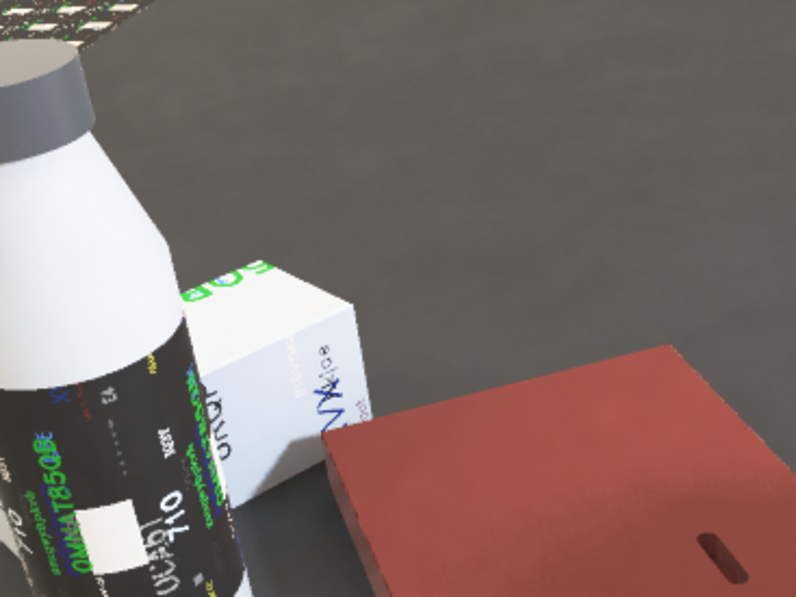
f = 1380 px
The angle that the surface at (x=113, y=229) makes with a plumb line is 20°.
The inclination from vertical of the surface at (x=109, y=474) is 0°.
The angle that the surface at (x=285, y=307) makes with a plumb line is 90°.
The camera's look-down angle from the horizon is 26°.
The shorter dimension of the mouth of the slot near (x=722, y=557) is 0.5 centimetres.
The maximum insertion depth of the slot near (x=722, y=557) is 0.6 centimetres.
